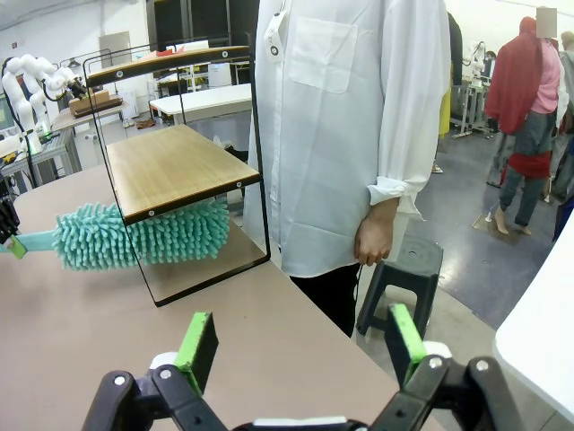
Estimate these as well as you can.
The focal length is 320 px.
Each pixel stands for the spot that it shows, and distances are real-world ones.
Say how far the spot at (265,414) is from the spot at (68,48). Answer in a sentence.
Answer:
The direct distance between the spot at (265,414) and the spot at (68,48) works out to 689.7 cm.
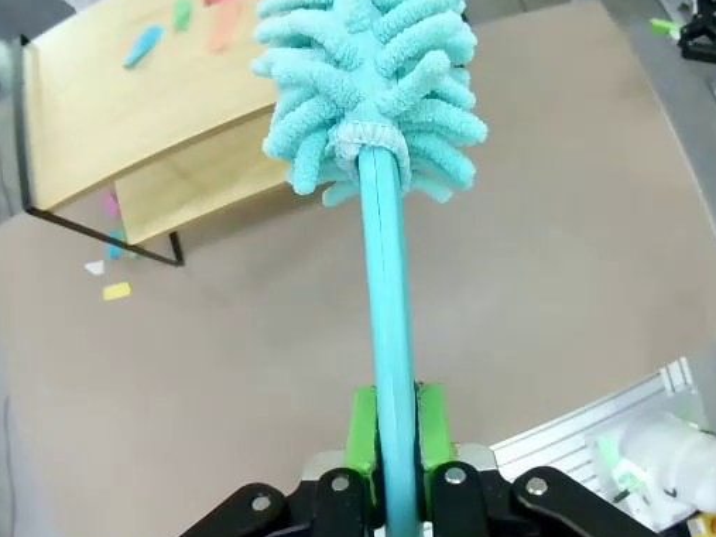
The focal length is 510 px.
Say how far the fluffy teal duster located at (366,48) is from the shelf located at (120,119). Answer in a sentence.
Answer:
The direct distance between the fluffy teal duster located at (366,48) and the shelf located at (120,119) works out to 35.5 cm.
